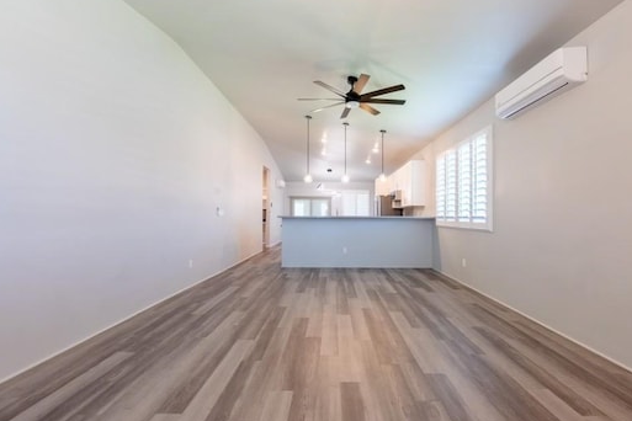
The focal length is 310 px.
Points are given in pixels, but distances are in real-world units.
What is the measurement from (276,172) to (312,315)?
821 cm

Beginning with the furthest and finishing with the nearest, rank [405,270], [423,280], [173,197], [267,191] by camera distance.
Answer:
[267,191], [405,270], [423,280], [173,197]

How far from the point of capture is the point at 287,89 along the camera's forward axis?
465 centimetres

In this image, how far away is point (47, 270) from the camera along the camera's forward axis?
2.33 m

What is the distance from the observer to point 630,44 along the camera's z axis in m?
2.12

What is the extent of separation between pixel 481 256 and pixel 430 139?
9.83ft

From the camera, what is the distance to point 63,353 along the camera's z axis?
238cm

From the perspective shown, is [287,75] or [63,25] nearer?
[63,25]

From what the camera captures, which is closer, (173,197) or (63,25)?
(63,25)

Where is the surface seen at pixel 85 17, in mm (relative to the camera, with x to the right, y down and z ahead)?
(-1870, -1566, 2739)

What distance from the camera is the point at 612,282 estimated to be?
7.12 feet

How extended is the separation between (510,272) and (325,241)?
360 centimetres

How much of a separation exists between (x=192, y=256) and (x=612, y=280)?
4.65 metres

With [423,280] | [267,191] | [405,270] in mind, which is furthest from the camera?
[267,191]

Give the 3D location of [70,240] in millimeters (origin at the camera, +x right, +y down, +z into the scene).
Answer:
(-1900, 243, 2528)

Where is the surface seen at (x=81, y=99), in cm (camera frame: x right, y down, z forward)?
(-188, -89, 267)

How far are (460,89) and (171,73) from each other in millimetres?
3555

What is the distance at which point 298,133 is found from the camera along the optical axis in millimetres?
7214

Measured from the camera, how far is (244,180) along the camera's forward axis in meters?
7.02

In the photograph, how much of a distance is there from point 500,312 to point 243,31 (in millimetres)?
4049

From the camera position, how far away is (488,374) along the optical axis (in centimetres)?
197

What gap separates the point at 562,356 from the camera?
2.23 m

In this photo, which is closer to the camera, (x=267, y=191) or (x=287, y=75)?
(x=287, y=75)
